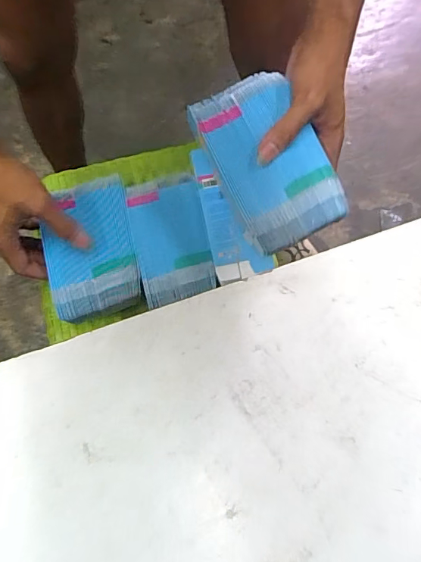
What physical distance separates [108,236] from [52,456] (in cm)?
25.8

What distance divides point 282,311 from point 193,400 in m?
0.08

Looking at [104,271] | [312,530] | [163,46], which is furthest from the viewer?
[163,46]

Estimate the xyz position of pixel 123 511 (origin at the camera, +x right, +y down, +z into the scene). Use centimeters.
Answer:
(-5.1, 13.6, 25.7)

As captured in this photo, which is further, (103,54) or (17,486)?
(103,54)

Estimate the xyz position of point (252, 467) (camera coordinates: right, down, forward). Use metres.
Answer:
(0.025, 0.112, 0.262)

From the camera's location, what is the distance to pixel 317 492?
25.8 centimetres

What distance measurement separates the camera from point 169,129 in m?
1.25

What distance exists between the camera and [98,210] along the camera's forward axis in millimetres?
479

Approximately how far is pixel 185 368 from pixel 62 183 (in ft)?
1.21

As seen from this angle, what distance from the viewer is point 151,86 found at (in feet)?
4.10

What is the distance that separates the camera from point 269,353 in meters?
0.28

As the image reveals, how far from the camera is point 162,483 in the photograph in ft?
0.85

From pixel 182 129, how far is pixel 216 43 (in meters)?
0.35

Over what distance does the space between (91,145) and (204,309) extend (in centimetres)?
93.5

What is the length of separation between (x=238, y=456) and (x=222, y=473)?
1.4 centimetres

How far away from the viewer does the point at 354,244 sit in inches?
12.10

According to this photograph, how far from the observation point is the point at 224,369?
28.1 centimetres

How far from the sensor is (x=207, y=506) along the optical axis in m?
0.26

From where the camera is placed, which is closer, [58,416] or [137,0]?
[58,416]

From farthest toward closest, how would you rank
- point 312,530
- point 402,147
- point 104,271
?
point 402,147, point 104,271, point 312,530

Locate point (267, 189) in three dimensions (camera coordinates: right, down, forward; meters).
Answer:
(0.050, -0.080, 0.380)

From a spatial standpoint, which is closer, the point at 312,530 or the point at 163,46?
the point at 312,530
